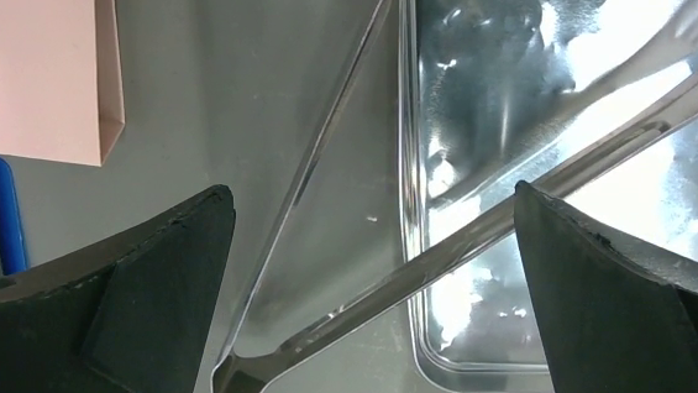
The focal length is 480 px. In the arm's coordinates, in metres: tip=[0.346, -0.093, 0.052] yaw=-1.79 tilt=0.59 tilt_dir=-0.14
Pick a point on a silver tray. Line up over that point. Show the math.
Silver tray: pixel (418, 146)
Where the gripper would land: (377, 157)
Offset right in the image ≈ 0.015 m
Offset up in the image ≈ 0.005 m
Image right, in the arm's axes = (cos(yaw), sin(yaw)) = (cos(-1.79), sin(-1.79)) = (-0.217, -0.976)
Image up, in the arm's axes = (-sin(yaw), cos(yaw)) = (0.976, -0.217)
Move = offset right * image right + offset up * image up = 0.015 * (-0.217, -0.976) + 0.005 * (0.976, -0.217) = (0.002, -0.016) m
Goal = tip + move = (0.346, -0.093) + (0.002, -0.016) = (0.348, -0.109) m
Distance to move = sqrt(0.002^2 + (-0.016)^2) = 0.016 m
Lined up already (within 0.02 m)? 0.016 < 0.02, so yes
